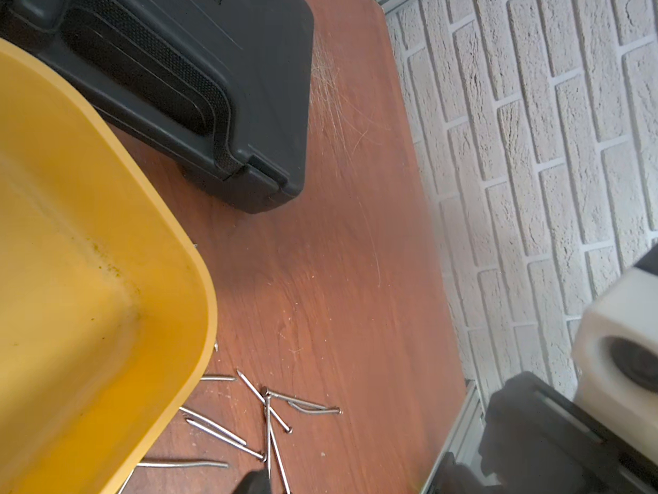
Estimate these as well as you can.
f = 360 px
1. Give the lateral move that would center the gripper on the loose nails at (228, 432). Answer in m.
left: 0.095 metres
2. Please report the distance between the lens and the loose nails at (228, 432). Answer in m.
around 0.261 metres
